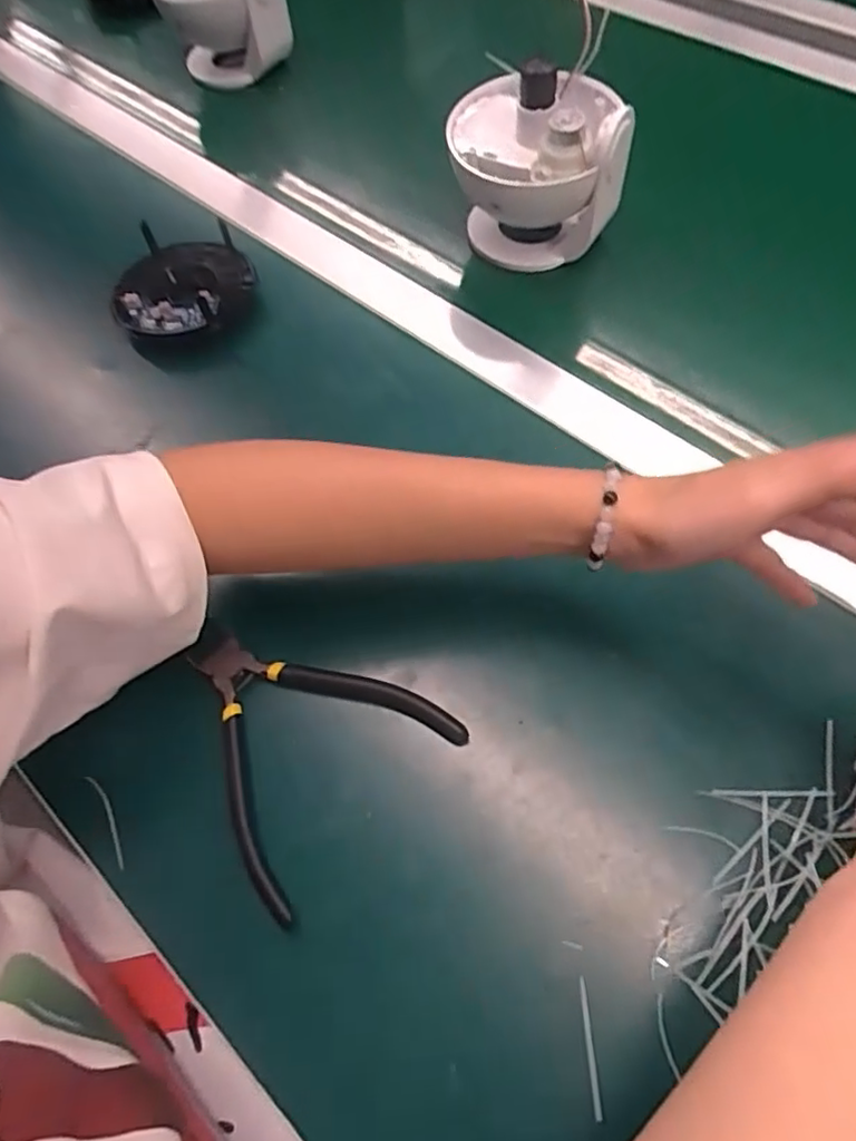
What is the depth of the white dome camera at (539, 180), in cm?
47.1
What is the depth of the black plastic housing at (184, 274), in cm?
47.7
